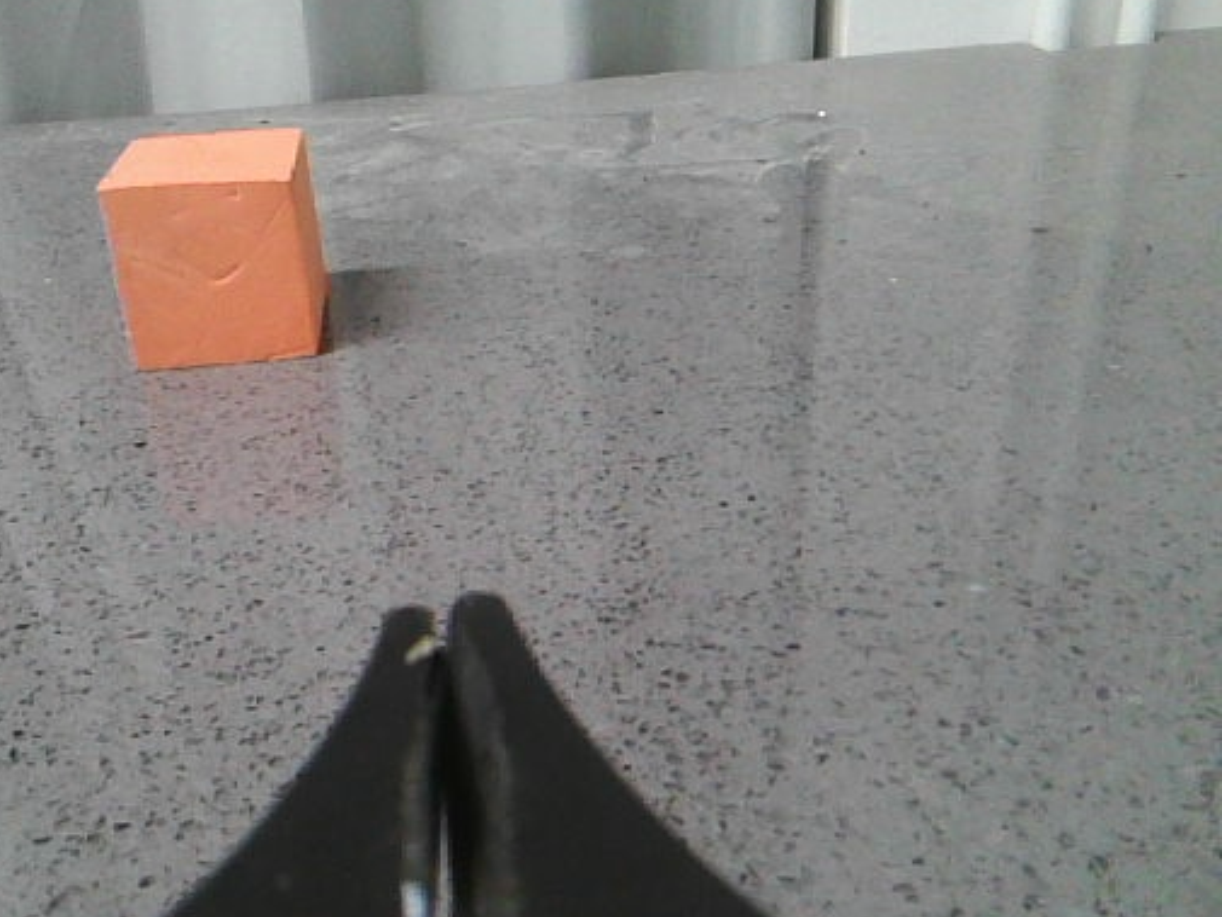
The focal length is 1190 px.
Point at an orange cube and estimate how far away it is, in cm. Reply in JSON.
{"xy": [209, 214], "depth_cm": 36.8}
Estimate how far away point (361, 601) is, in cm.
26.9
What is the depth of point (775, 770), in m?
0.21
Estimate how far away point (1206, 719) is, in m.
0.22
